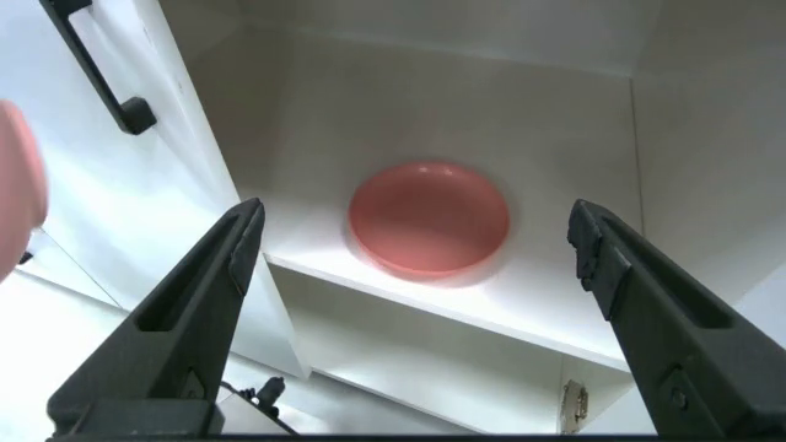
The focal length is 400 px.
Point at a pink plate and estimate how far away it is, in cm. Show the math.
Position in the image: (430, 220)
Edges: (349, 219), (509, 219)
Size in pixels = 509 - 349 = 160 px
Physical size ≈ 15.6 cm
Distance = focal length · physical size / size in pixels = 400 · 15.6 / 160 = 39.0 cm
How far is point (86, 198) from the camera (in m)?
0.45
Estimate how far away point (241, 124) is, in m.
0.56
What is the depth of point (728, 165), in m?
0.26
